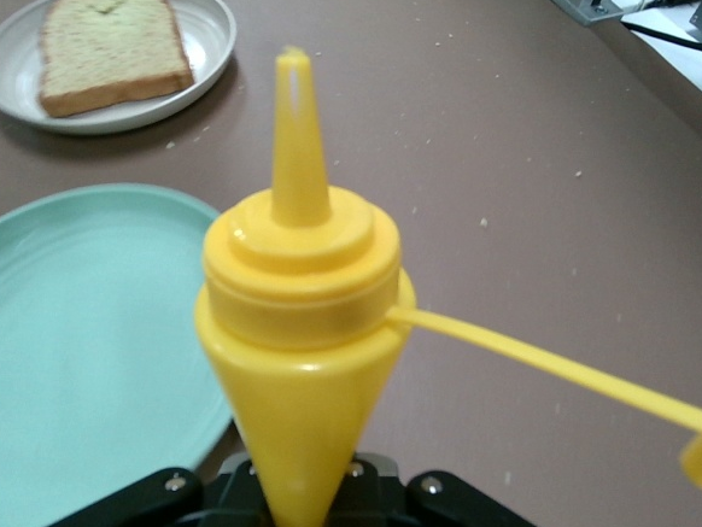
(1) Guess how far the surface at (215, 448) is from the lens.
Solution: 232 mm
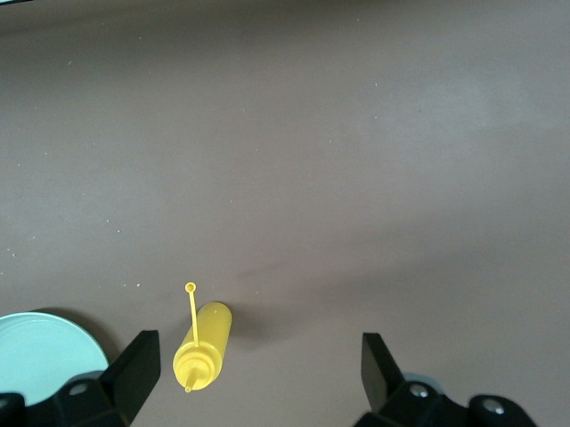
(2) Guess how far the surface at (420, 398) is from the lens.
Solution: 100 mm
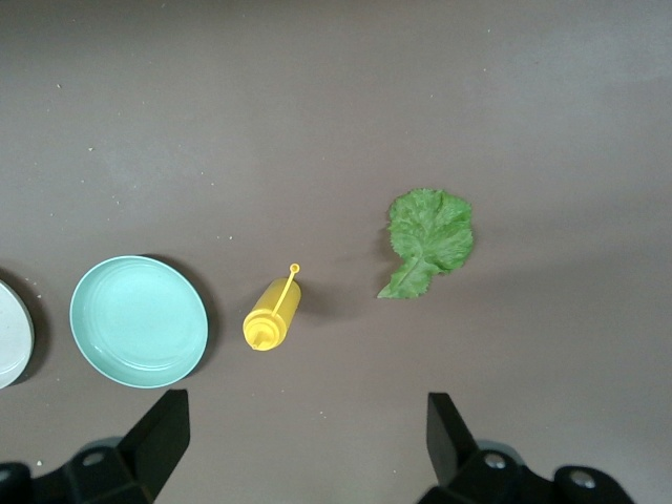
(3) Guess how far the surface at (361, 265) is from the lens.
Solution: 568 mm
